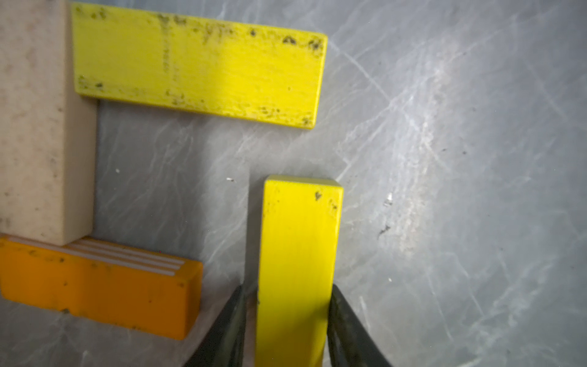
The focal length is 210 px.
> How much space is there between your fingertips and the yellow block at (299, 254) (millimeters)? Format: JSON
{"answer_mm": 30}
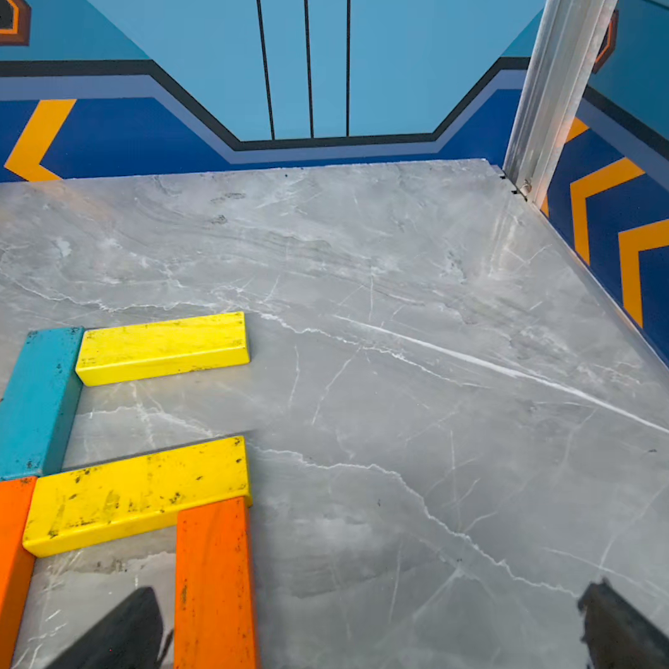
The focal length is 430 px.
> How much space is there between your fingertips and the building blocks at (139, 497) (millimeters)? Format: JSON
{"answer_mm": 137}
